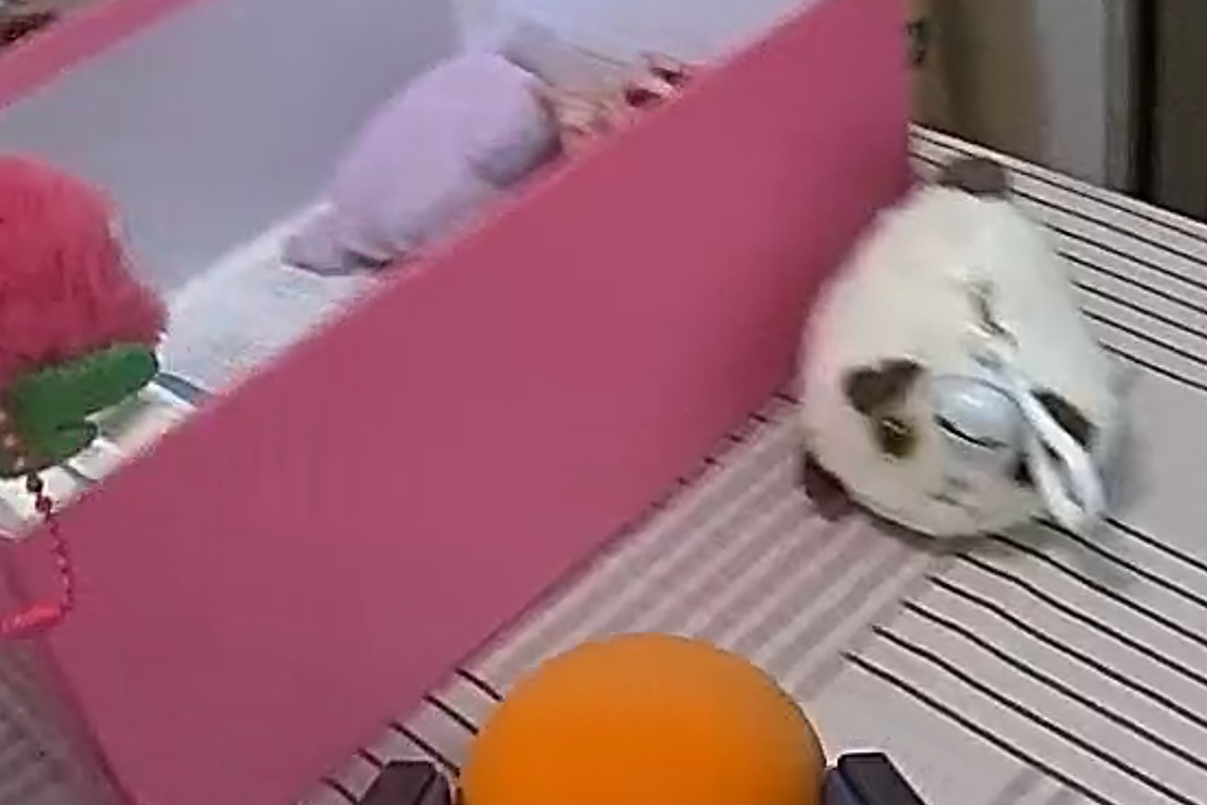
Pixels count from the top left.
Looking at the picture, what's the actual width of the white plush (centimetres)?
6.8 cm
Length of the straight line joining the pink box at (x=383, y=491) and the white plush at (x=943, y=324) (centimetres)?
12.8 cm
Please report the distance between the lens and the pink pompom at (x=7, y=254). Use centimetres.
18.1 cm
